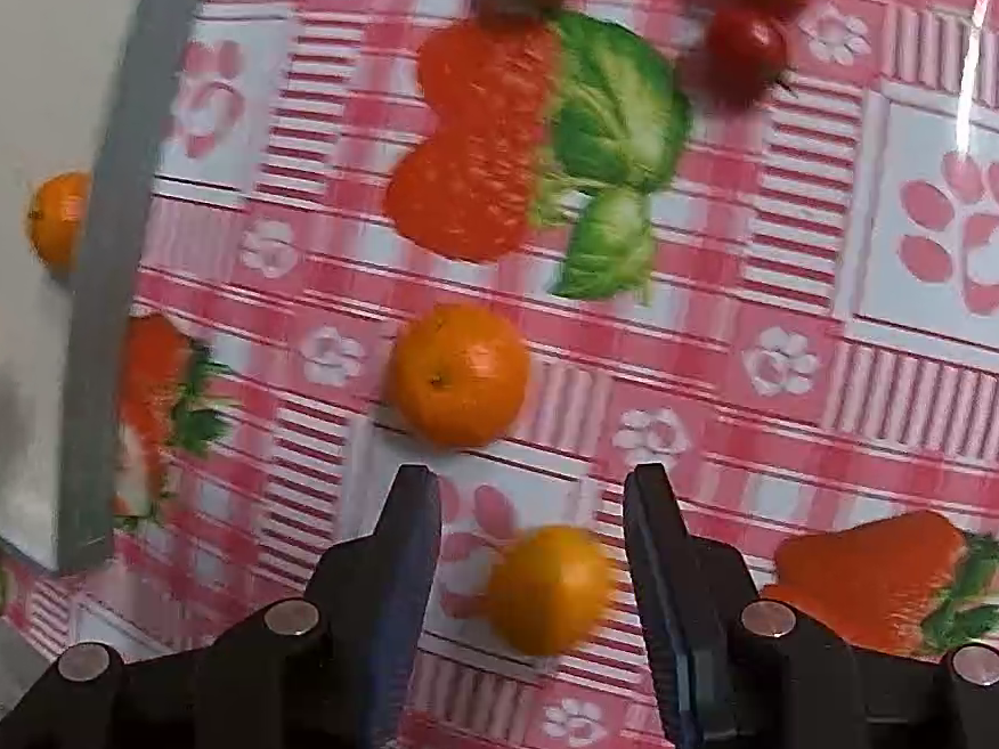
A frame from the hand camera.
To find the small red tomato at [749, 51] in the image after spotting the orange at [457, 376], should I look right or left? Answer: right
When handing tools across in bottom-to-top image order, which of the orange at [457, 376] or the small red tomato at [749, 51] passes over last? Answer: the small red tomato
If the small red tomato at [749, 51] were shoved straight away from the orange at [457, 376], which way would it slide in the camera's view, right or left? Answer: right
